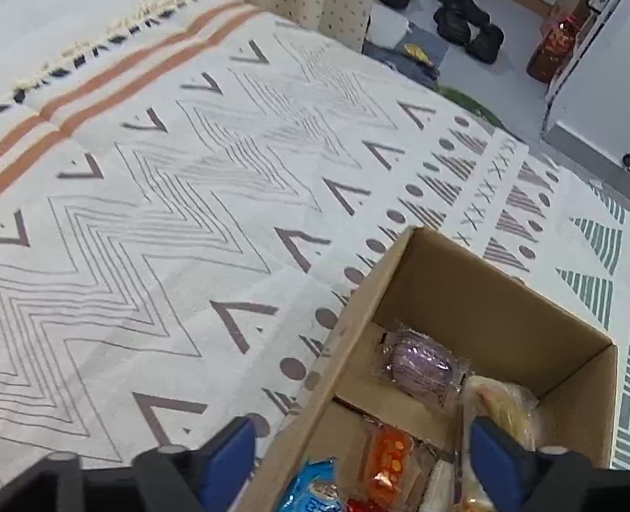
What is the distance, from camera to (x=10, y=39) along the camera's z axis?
1.531 ft

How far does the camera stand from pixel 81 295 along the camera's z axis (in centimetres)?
31.1

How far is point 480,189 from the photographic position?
19.12 inches

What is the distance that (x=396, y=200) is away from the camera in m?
0.448

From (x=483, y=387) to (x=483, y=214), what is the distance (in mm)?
208

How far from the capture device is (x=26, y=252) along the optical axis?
12.76 inches

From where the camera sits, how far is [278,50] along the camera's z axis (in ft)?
1.782

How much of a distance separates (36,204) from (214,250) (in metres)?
0.154

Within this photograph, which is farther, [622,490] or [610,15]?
[610,15]

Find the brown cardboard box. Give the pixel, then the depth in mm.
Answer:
(510,288), 280 mm

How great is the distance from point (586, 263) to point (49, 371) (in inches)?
18.87

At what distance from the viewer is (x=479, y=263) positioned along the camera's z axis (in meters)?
0.280

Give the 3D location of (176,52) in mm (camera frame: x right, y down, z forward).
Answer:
(-155, -226, 508)

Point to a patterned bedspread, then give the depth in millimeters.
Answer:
[112, 208], 364 millimeters

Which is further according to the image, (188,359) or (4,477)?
(188,359)

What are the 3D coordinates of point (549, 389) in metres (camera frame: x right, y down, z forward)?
(0.162, 0.091, 0.311)

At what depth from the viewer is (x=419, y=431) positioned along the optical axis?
0.974 ft

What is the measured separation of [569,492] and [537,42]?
2.246 meters

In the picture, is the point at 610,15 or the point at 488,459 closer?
the point at 488,459
